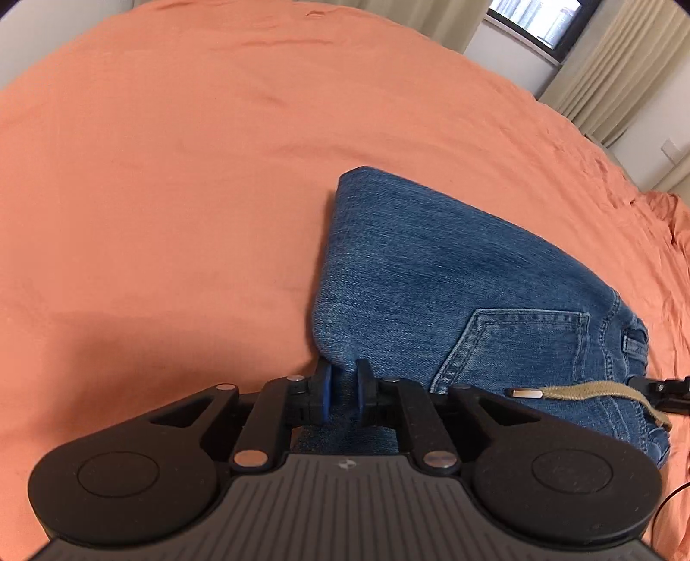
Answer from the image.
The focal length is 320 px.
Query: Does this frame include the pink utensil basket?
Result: no
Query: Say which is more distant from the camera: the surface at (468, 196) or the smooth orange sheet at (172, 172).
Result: surface at (468, 196)
